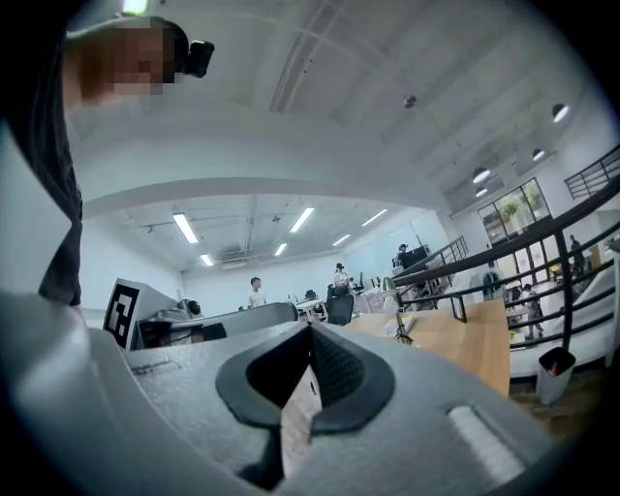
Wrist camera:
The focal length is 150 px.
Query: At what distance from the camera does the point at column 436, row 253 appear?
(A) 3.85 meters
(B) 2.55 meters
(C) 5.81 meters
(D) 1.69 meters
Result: B
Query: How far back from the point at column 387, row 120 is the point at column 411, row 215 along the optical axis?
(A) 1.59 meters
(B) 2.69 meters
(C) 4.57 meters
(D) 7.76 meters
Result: B
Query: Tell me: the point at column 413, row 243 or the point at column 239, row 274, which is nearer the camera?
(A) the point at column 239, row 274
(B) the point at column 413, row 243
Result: B
